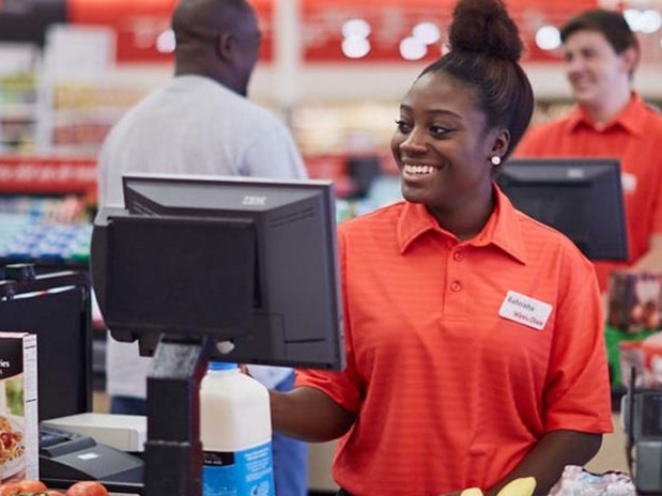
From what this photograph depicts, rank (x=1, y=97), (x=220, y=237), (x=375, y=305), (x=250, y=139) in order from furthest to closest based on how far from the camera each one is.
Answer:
(x=1, y=97)
(x=250, y=139)
(x=375, y=305)
(x=220, y=237)

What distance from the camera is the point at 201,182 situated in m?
3.91

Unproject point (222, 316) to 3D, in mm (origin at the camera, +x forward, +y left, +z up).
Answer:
(3629, 171, -109)

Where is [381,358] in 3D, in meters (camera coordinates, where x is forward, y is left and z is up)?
(4.55, -0.10, -0.22)

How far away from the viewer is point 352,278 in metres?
4.65

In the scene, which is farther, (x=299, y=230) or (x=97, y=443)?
(x=97, y=443)

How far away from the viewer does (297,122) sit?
83.1ft

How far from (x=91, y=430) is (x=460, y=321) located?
2.83 ft

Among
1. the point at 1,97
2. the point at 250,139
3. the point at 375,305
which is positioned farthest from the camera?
the point at 1,97

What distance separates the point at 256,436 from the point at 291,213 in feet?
1.26

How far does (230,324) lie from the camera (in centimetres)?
363

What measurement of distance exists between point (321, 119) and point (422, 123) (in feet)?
70.4

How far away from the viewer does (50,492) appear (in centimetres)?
383

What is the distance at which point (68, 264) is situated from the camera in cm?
759

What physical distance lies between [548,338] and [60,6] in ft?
84.7

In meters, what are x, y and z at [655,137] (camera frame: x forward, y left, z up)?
(8.53, -1.20, 0.41)

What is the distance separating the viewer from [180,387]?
3540mm

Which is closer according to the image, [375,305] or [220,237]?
[220,237]

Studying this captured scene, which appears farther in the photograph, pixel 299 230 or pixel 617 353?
pixel 617 353

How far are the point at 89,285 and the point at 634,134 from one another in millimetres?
3876

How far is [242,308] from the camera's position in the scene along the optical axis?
3.63 m

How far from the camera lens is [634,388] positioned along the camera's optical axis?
12.6 ft

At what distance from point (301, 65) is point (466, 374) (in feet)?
66.2
